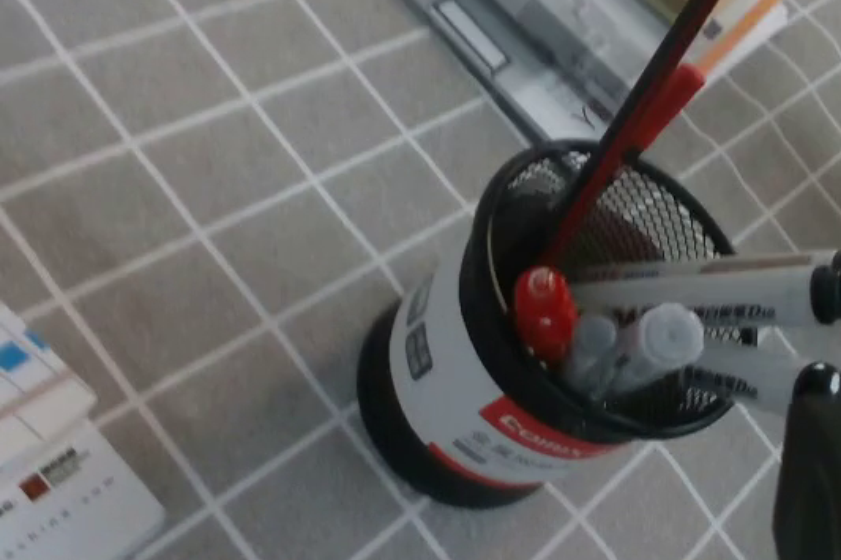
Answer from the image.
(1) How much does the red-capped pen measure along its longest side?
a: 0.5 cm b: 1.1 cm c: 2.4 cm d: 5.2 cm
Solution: c
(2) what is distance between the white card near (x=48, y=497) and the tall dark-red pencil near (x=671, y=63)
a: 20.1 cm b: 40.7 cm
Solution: a
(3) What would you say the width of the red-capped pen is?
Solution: 1.5 cm
